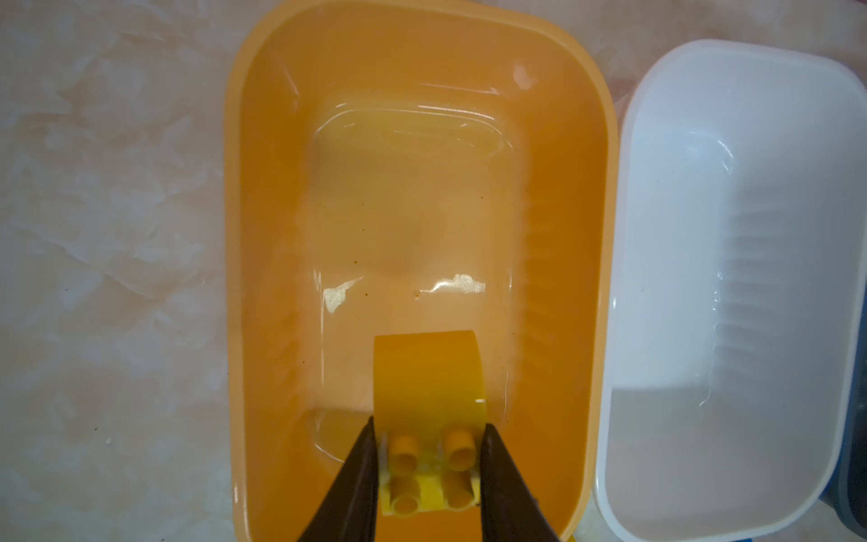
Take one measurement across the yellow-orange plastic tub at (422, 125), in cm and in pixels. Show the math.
Actual size ≈ 16.2 cm
Edges: (227, 271), (609, 268)
Size in pixels = sqrt((609 - 227)^2 + (271 - 268)^2) = 382 px
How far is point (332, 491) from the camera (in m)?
0.067
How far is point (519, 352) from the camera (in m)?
0.202
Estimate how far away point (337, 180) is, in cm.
17.8
